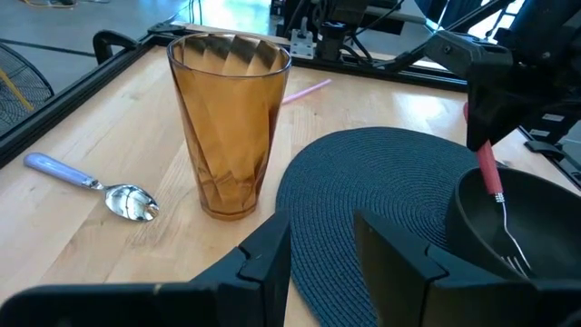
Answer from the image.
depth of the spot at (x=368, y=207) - 33.8 cm
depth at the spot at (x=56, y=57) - 229.0 cm
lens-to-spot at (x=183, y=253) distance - 26.4 cm
